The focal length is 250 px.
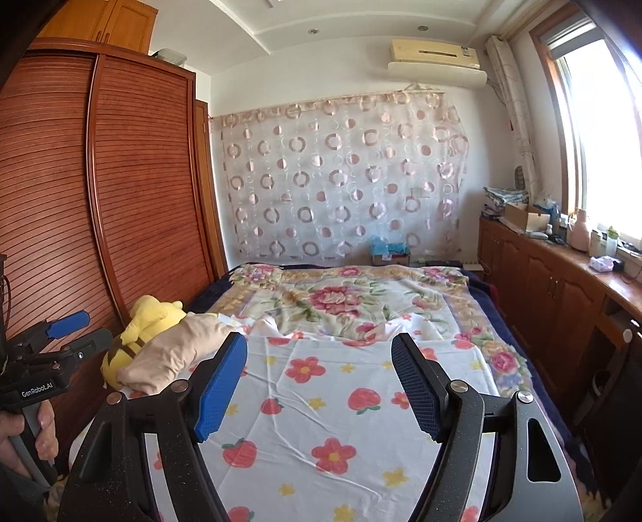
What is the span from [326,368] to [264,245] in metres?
1.991

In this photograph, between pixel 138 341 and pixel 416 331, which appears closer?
pixel 138 341

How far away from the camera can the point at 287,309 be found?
112.6 cm

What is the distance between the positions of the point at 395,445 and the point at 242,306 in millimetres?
997

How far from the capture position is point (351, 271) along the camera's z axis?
1.477 metres

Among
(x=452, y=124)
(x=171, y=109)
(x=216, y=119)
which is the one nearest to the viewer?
(x=171, y=109)

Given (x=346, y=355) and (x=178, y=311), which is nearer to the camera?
(x=346, y=355)

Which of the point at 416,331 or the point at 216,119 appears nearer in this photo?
the point at 416,331

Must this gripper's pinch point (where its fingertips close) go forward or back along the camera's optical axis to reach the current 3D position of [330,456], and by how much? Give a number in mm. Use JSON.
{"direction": "forward", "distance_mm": 114}

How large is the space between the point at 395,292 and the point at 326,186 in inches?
46.57

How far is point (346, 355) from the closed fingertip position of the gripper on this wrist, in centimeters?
32.4

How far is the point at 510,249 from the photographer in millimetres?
1336

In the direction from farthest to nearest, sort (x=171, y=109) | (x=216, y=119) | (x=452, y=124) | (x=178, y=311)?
1. (x=216, y=119)
2. (x=452, y=124)
3. (x=171, y=109)
4. (x=178, y=311)

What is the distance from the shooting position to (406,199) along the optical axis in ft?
6.210

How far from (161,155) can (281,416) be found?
48.68 inches

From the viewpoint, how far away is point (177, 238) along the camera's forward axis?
1.124 meters

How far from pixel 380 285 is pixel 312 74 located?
1.882 meters

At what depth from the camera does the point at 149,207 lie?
91.2 centimetres

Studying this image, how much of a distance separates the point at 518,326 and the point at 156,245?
6.938 feet

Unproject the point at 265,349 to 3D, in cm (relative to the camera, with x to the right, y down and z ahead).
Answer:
(-10.6, 15.0, 46.7)

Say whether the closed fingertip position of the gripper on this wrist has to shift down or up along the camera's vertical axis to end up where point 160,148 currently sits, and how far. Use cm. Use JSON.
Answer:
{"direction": "up", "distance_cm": 65.1}

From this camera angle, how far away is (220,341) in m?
0.473

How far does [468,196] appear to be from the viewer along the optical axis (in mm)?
1764

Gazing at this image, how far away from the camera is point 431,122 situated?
1.598m

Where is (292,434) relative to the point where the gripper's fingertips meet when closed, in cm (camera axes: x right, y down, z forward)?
(-3.7, 17.8, 15.1)

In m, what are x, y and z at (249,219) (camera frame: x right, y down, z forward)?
(-0.644, -0.503, 2.209)

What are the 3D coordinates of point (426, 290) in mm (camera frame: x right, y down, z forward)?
(541, 87, 1161)
